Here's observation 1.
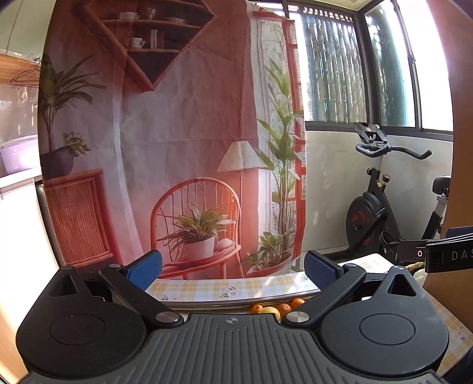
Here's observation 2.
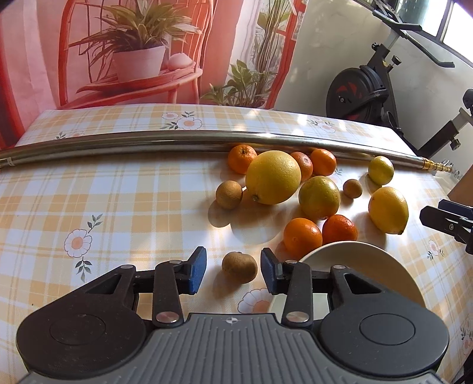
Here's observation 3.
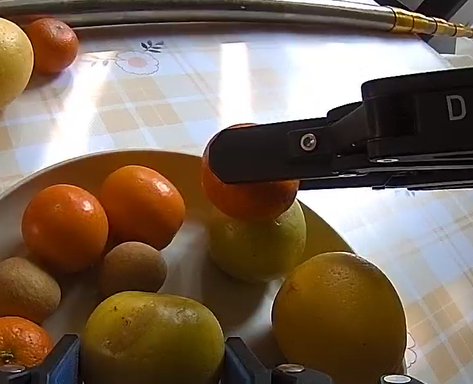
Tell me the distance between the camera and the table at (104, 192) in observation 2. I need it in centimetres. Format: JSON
{"estimate_cm": 21.0}
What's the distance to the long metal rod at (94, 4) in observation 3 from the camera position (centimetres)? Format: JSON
{"estimate_cm": 32.4}
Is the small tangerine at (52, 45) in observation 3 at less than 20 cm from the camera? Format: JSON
{"estimate": false}
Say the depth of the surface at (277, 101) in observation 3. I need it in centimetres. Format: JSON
{"estimate_cm": 35.0}
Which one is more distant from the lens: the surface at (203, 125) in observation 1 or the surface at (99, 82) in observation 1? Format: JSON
{"estimate": "surface at (203, 125) in observation 1"}
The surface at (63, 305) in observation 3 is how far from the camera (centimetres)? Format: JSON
{"estimate_cm": 18.7}
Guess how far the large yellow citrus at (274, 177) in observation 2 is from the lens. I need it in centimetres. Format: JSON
{"estimate_cm": 20.4}
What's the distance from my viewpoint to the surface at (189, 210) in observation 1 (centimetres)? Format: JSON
{"estimate_cm": 81.4}
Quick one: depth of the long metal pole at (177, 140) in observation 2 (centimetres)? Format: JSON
{"estimate_cm": 24.9}
